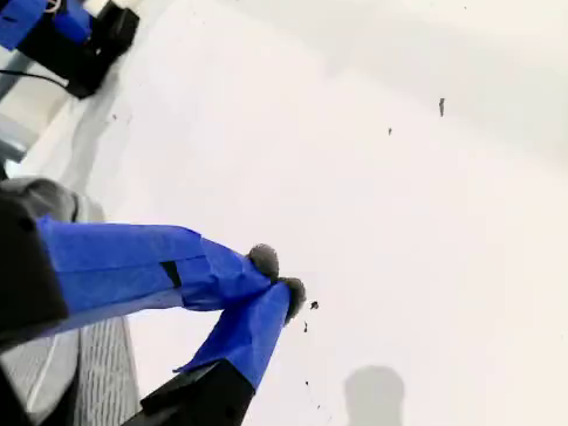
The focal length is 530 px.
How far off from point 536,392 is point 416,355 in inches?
1.42

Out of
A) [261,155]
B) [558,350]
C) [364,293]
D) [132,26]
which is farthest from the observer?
[132,26]

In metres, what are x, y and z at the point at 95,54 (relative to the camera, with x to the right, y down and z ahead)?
(-0.193, -0.162, 0.568)

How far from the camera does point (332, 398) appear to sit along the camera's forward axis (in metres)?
0.167

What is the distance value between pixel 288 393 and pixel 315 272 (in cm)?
4.6

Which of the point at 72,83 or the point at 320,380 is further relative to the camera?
the point at 72,83

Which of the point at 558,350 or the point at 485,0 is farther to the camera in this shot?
the point at 485,0

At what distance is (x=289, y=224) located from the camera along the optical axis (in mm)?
225

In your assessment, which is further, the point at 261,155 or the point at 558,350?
the point at 261,155

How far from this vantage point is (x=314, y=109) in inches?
9.95

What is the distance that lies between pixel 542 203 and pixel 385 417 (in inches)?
2.98

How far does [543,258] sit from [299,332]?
88 millimetres

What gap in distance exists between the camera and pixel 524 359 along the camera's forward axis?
0.433ft

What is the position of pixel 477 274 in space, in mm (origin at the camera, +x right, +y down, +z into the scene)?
(57, 18, 153)

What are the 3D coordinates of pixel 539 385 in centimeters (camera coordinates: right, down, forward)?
(6.3, 4.3, 12.6)

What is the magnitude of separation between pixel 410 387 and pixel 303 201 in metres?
0.099

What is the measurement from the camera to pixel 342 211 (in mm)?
207

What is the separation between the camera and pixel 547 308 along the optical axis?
13.4cm

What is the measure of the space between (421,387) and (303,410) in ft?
0.143

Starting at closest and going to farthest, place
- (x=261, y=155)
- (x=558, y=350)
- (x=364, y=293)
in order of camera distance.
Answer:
(x=558, y=350)
(x=364, y=293)
(x=261, y=155)

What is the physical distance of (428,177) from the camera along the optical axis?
0.182 metres

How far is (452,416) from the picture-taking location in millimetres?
137

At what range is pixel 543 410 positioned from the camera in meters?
0.123
